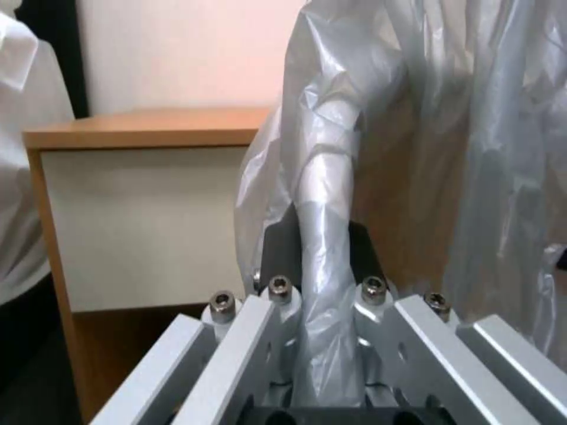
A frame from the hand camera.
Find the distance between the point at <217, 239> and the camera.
About 33.2 centimetres from the camera.
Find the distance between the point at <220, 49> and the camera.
About 59.2 centimetres from the camera.
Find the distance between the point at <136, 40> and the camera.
About 57.0 centimetres from the camera.
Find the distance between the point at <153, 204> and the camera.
About 31.4 centimetres from the camera.
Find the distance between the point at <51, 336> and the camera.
About 44.6 centimetres from the camera.
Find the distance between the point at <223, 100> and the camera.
About 61.4 centimetres from the camera.
